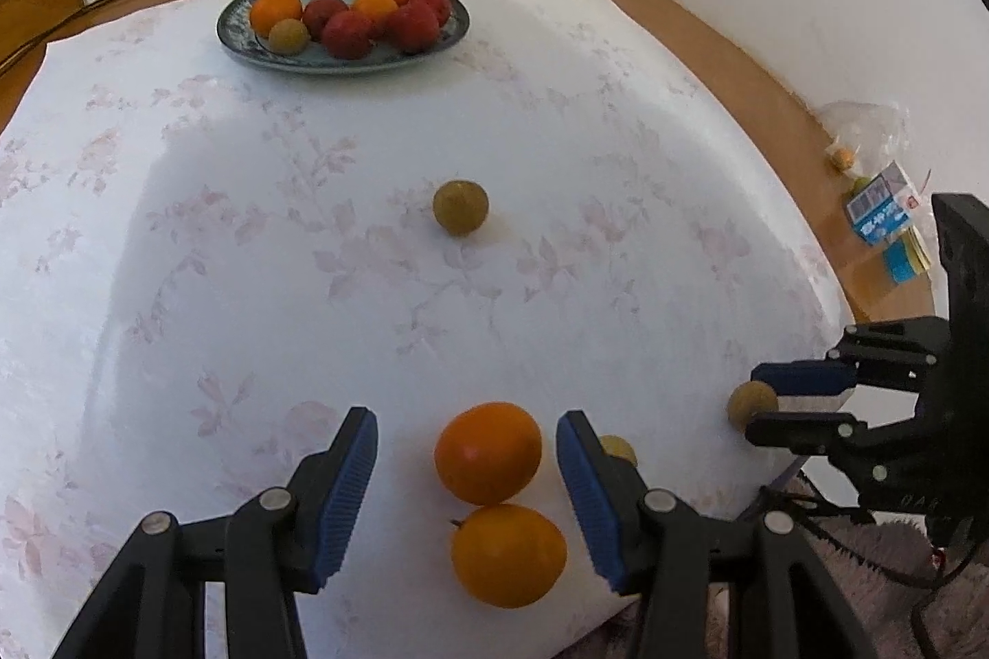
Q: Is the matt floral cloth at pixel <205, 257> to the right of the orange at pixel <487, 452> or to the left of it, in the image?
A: left
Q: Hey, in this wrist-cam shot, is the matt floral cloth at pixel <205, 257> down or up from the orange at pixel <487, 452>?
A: up
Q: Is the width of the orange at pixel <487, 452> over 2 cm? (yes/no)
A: yes
